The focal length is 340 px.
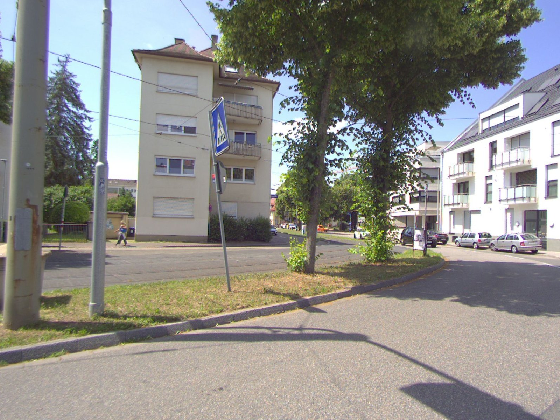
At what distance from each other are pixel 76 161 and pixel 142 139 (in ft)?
70.3

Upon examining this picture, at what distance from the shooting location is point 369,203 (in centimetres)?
1287

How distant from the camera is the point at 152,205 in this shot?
2576 centimetres

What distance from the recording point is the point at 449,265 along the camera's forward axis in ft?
40.6

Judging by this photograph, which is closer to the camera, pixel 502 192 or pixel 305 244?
pixel 305 244

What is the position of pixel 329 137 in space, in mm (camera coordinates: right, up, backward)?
(1300, 1810, -8955)

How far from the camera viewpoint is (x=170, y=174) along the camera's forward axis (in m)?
26.0

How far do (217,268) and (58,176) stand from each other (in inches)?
1491

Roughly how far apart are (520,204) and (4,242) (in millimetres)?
33950

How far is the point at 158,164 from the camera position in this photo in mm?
29053

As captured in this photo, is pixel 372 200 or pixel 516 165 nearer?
pixel 372 200

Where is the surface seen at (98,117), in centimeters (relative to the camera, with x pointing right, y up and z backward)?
(-237, 116, -455)

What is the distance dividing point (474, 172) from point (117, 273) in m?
35.2

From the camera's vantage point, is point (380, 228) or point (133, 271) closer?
point (133, 271)

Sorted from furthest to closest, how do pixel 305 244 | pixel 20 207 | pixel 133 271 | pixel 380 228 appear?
pixel 380 228 > pixel 133 271 > pixel 305 244 > pixel 20 207

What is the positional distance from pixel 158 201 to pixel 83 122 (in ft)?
77.5

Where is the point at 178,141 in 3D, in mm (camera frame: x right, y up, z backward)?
(-7640, 4950, -26111)

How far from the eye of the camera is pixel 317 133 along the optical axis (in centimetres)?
885

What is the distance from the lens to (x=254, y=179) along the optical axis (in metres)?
30.1

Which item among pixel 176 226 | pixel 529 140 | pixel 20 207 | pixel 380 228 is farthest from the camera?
pixel 529 140

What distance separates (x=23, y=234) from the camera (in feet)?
13.3

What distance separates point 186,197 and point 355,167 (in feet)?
54.0

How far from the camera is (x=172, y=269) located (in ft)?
35.8
